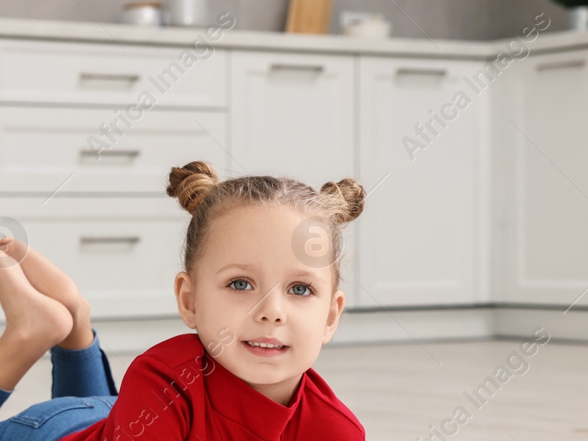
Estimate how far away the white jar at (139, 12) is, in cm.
405.9
